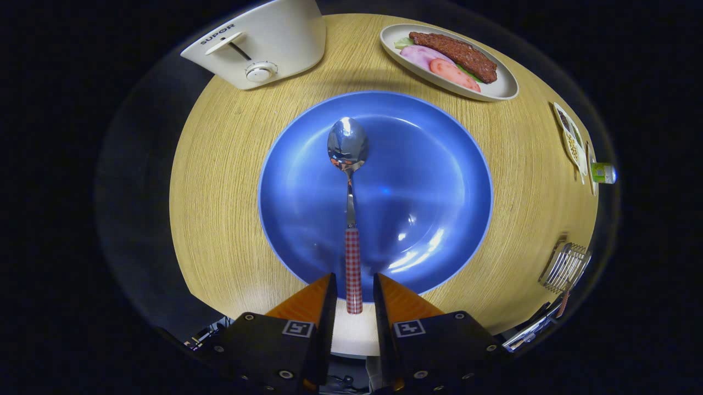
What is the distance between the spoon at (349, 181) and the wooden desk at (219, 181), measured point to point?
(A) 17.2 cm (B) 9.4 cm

(A) 17.2 cm

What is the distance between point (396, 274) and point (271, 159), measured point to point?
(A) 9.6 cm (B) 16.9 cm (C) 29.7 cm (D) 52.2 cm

(B) 16.9 cm

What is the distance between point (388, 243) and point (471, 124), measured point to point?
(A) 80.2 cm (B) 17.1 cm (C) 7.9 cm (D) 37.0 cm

(B) 17.1 cm

